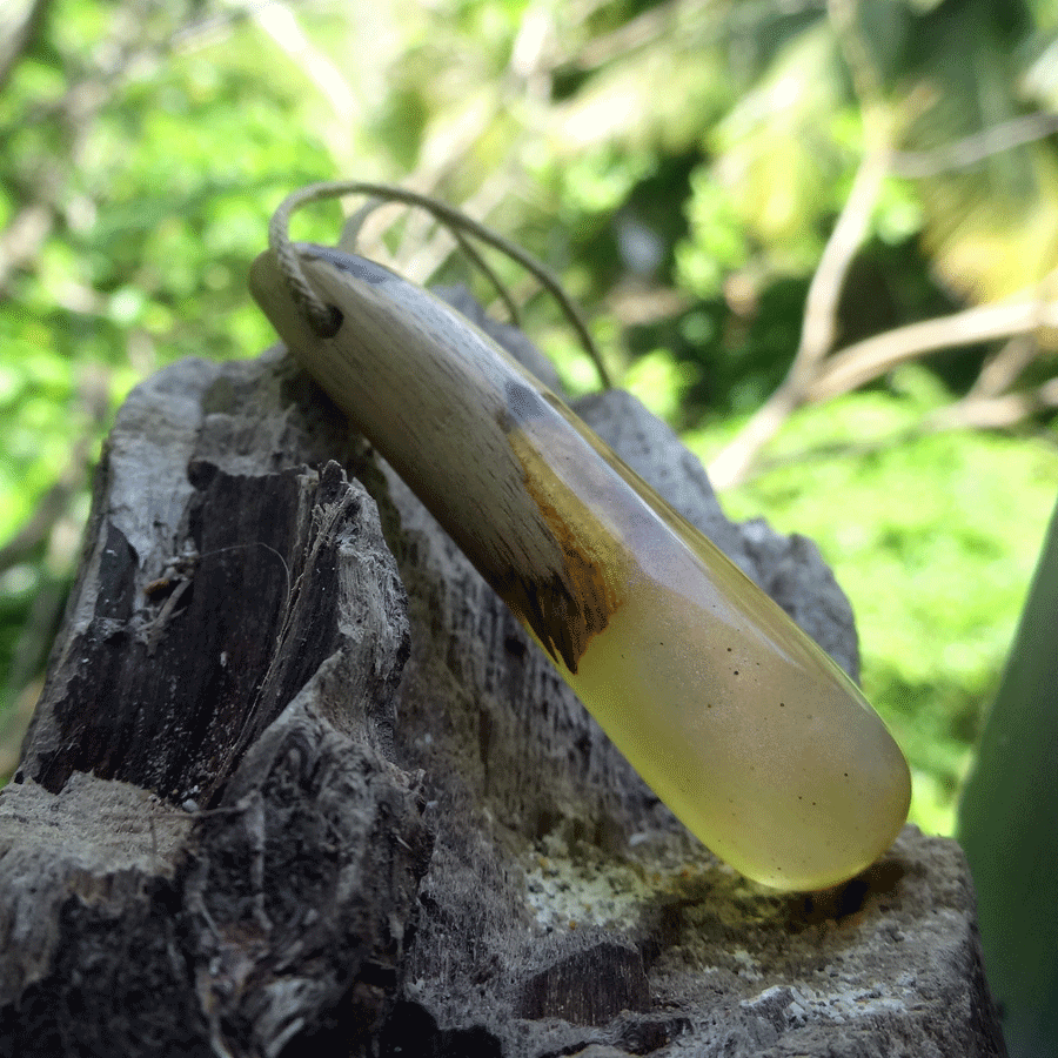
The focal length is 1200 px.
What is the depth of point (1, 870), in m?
0.058
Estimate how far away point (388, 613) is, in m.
0.066
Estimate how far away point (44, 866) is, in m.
0.058
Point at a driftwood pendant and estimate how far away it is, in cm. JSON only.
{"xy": [608, 583], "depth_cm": 7.4}
